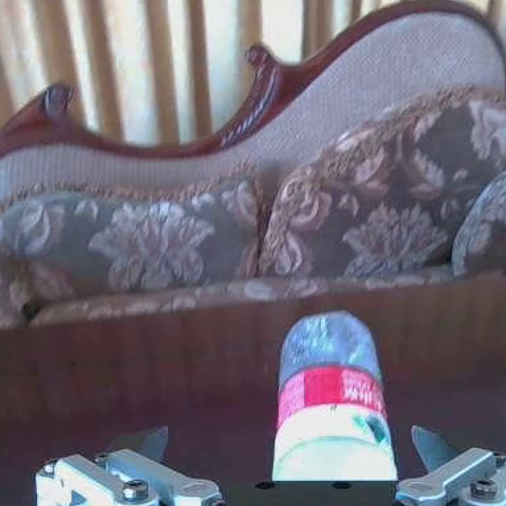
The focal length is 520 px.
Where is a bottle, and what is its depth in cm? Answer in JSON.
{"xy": [332, 437], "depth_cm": 25.8}
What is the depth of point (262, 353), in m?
0.414
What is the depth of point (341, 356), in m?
0.306
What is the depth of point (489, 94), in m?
1.394
